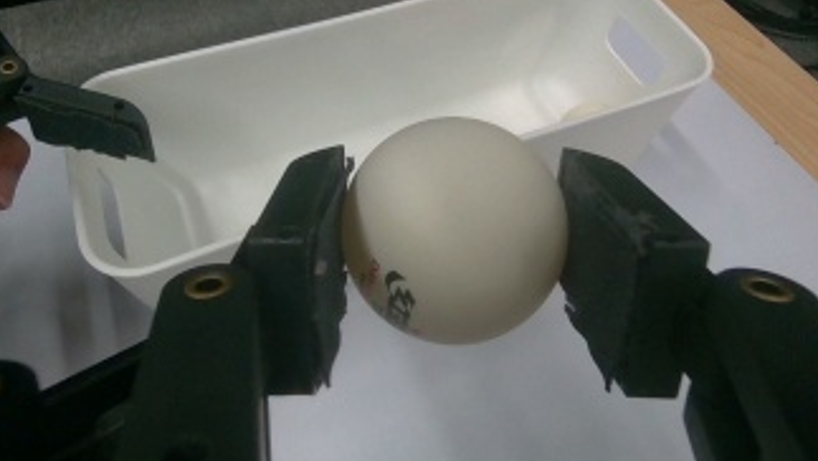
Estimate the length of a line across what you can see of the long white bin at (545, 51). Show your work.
Physical size ≈ 28.0 cm
Edge pixels: (73, 206), (682, 22)
Size in the image = √((682 - 73)² + (206 - 22)²) = 636 px
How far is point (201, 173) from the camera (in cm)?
30.2
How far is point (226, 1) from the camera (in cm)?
132.9
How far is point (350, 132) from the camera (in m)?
0.327
